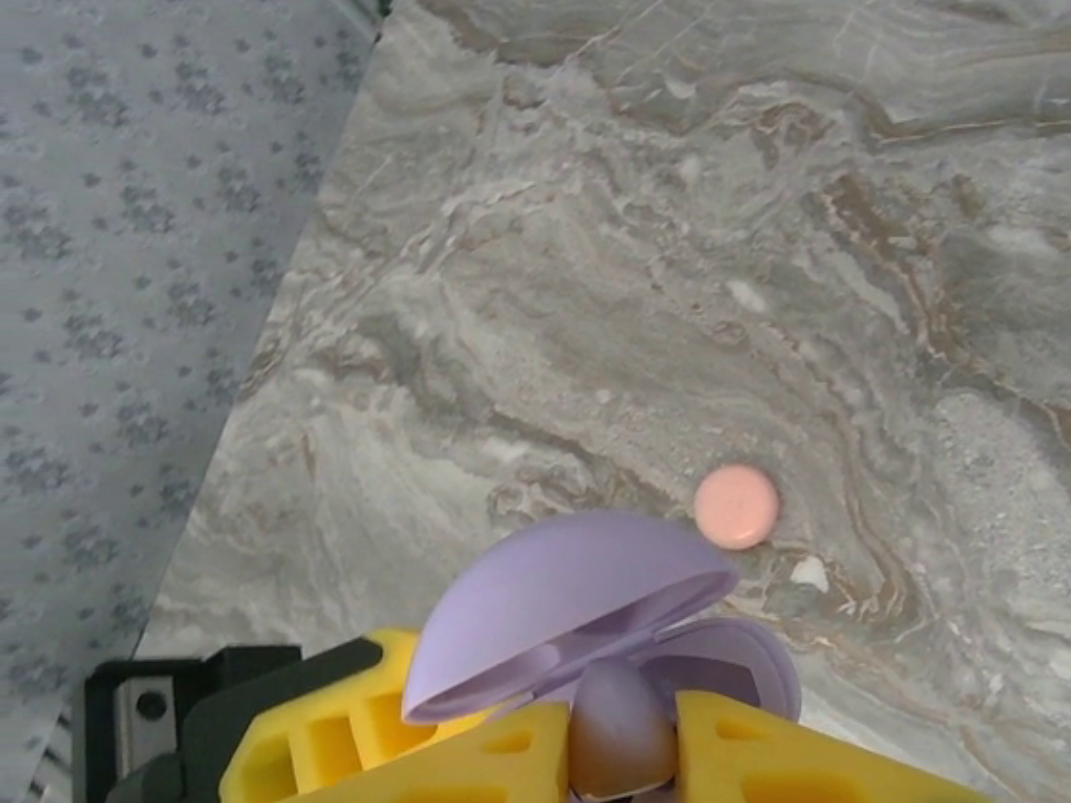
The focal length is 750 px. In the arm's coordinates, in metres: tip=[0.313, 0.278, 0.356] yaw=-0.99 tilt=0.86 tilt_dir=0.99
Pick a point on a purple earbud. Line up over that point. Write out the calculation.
Purple earbud: pixel (622, 708)
Spot straight below the gripper: (623, 732)
Error right in the image ≈ 0.003 m
Error up in the image ≈ 0.003 m
Image right, in the arm's axes = (cos(yaw), sin(yaw)) = (cos(-0.99), sin(-0.99)) = (0.549, -0.836)
Image up, in the arm's axes = (-sin(yaw), cos(yaw)) = (0.836, 0.549)
Move = error right × image right + error up × image up = 0.003 × (0.549, -0.836) + 0.003 × (0.836, 0.549) = (0.004, -0.001) m
Target = tip + move = (0.313, 0.278) + (0.004, -0.001) = (0.317, 0.277) m
Length of the move = √(0.004² + (-0.001)²) = 0.004 m
Lined up already (within 0.02 m)? 0.004 < 0.02, so yes
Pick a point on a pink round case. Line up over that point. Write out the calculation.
Pink round case: pixel (735, 505)
Spot straight below the gripper: (623, 732)
Error right in the image ≈ -0.070 m (as if seen from straight overhead; perspective puts the point's pixel right of the landing spot)
Error up in the image ≈ 0.110 m
Image right, in the arm's axes = (cos(yaw), sin(yaw)) = (cos(-0.99), sin(-0.99)) = (0.549, -0.836)
Image up, in the arm's axes = (-sin(yaw), cos(yaw)) = (0.836, 0.549)
Move = error right × image right + error up × image up = -0.070 × (0.549, -0.836) + 0.110 × (0.836, 0.549) = (0.054, 0.119) m
Target = tip + move = (0.313, 0.278) + (0.054, 0.119) = (0.367, 0.397) m
Length of the move = √(0.054² + 0.119²) = 0.131 m
Lined up already (within 0.02 m)? 0.131 ≥ 0.02, so no
